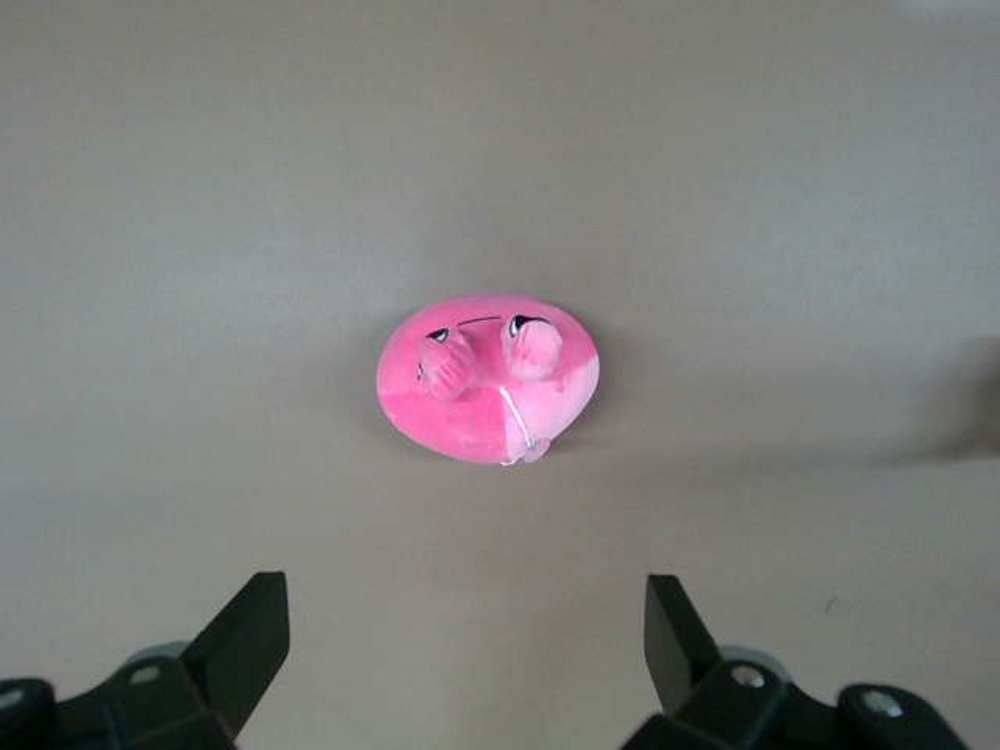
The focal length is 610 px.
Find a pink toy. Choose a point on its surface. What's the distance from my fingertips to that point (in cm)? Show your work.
Where the fingertips would meet: at (466, 610), depth ≈ 16.4 cm
Pink toy: at (485, 378), depth ≈ 45.6 cm
Ahead = object depth − fingertip depth = 45.6 − 16.4 = 29.2 cm
Right of the fingertips ≈ -0.4 cm
Down from the fingertips ≈ -6.4 cm
Straight-line distance = √(ahead² + right² + down²) = √(29.2² + (-0.4)² + (-6.4)²) = 29.9 cm
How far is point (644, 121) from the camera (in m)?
0.57
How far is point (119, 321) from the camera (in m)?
0.60
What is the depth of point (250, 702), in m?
0.13
